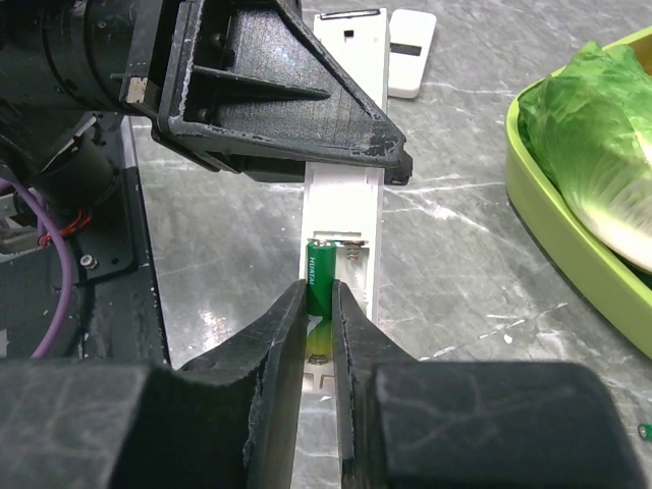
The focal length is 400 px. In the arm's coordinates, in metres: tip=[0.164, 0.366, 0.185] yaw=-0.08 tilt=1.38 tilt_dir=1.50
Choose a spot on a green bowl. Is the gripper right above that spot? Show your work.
Green bowl: at (607, 282)
Going straight down, the gripper lands at: (319, 292)
Gap right in the picture ≈ 0.188 m
Gap up in the picture ≈ 0.053 m
Picture right, in the arm's axes = (cos(yaw), sin(yaw)) = (cos(-0.08), sin(-0.08)) = (0.997, -0.080)
Picture up, in the arm's axes = (-sin(yaw), cos(yaw)) = (0.080, 0.997)
Move = gap right × picture right + gap up × picture up = 0.188 × (0.997, -0.080) + 0.053 × (0.080, 0.997) = (0.192, 0.038) m
Target = tip + move = (0.164, 0.366) + (0.192, 0.038) = (0.356, 0.404) m
Length of the move = √(0.192² + 0.038²) = 0.196 m
Lined up (within 0.02 m)? 0.196 ≥ 0.02, so no
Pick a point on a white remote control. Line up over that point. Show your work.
White remote control: at (411, 28)
Going straight down, the gripper lands at: (319, 292)
Gap right in the picture ≈ 0.085 m
Gap up in the picture ≈ 0.390 m
Picture right, in the arm's axes = (cos(yaw), sin(yaw)) = (cos(-0.08), sin(-0.08)) = (0.997, -0.080)
Picture up, in the arm's axes = (-sin(yaw), cos(yaw)) = (0.080, 0.997)
Move = gap right × picture right + gap up × picture up = 0.085 × (0.997, -0.080) + 0.390 × (0.080, 0.997) = (0.116, 0.382) m
Target = tip + move = (0.164, 0.366) + (0.116, 0.382) = (0.280, 0.748) m
Length of the move = √(0.116² + 0.382²) = 0.399 m
Already lined up (within 0.02 m)? 0.399 ≥ 0.02, so no
